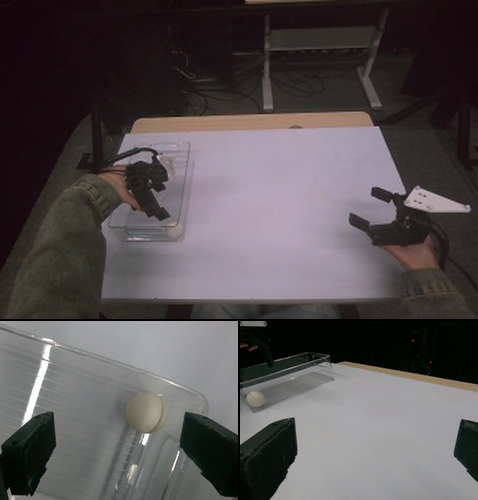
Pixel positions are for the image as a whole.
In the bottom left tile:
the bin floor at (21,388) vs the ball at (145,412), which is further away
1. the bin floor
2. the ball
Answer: 1. the bin floor
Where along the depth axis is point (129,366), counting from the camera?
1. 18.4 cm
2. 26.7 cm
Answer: 1. 18.4 cm
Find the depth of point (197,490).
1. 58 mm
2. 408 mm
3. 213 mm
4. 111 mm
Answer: 3. 213 mm
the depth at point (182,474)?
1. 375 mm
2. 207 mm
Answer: 2. 207 mm
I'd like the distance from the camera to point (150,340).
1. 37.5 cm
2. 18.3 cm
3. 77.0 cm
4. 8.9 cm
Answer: 2. 18.3 cm
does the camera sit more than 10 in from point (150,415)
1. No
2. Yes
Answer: 1. No
